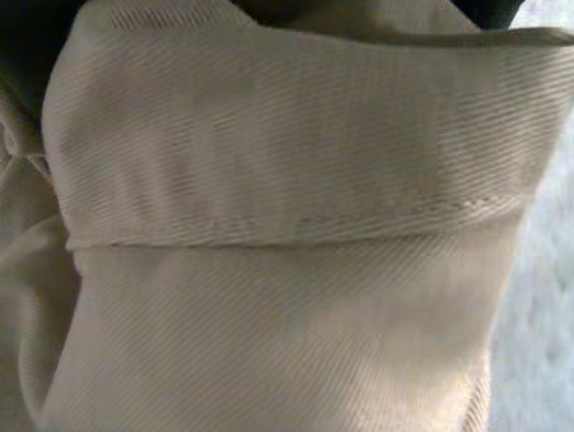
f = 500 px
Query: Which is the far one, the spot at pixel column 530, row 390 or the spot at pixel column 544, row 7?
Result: the spot at pixel column 544, row 7
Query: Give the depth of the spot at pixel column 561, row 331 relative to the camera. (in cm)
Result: 49.8 centimetres
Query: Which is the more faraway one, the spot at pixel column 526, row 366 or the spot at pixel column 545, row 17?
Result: the spot at pixel column 545, row 17
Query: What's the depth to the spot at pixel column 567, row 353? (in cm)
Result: 49.1 centimetres
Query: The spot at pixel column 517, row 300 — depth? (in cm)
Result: 49.9 centimetres
